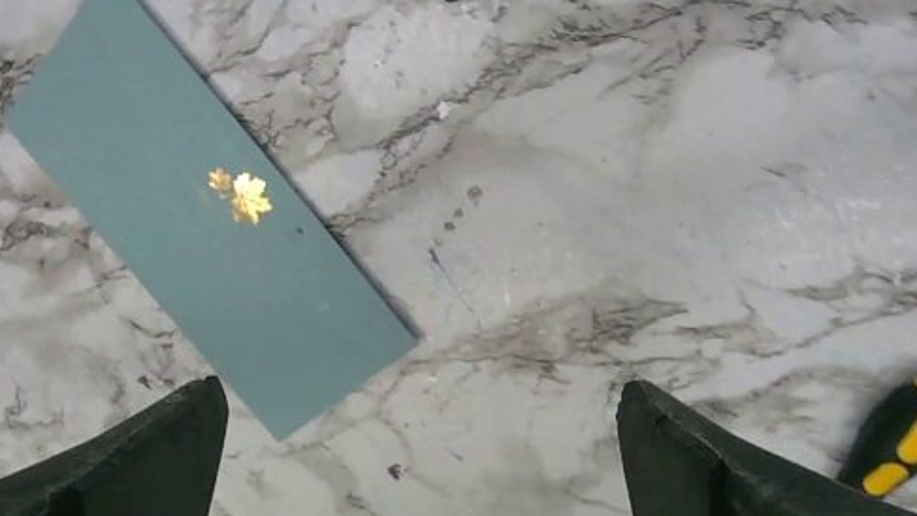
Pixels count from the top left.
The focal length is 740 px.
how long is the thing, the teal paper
roughly 22.0 cm
